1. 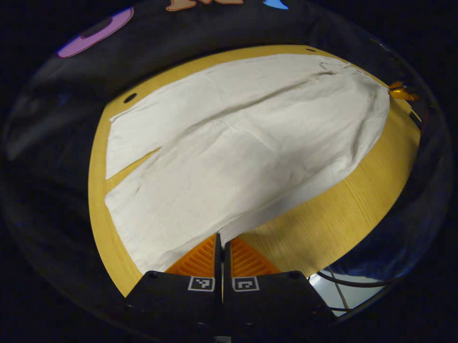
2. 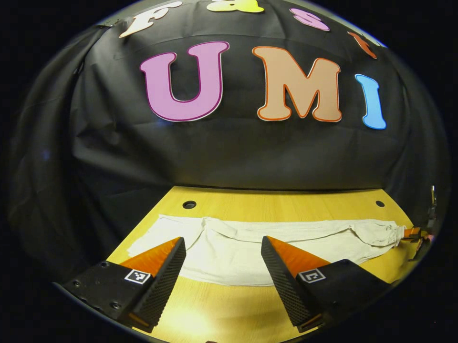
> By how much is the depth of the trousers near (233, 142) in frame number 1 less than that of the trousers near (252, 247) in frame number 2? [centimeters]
14.7
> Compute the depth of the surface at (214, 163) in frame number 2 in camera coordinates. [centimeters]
53.7
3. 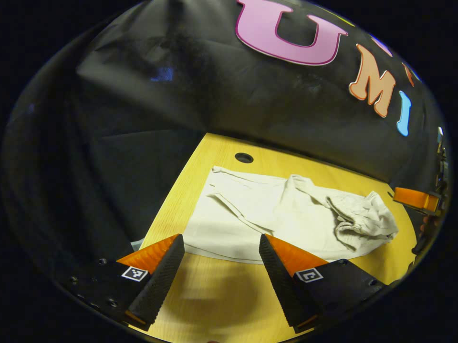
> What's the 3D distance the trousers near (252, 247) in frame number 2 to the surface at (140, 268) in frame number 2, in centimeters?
32.0
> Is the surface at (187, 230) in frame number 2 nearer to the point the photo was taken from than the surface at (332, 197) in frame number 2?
Yes.
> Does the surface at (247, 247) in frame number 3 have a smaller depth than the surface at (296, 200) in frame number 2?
Yes.
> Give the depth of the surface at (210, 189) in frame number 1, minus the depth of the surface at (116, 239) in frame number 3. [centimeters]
-21.4
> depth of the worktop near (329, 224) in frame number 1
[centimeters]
13.6
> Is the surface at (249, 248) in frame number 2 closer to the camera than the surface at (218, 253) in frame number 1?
No.
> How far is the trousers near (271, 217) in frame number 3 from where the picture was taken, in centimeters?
24.3
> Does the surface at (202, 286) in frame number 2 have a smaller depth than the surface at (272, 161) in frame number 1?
No.
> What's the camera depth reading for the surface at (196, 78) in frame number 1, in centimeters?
30.0
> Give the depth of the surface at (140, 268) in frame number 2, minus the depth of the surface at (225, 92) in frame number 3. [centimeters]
-29.9
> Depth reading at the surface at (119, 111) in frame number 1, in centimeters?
32.7
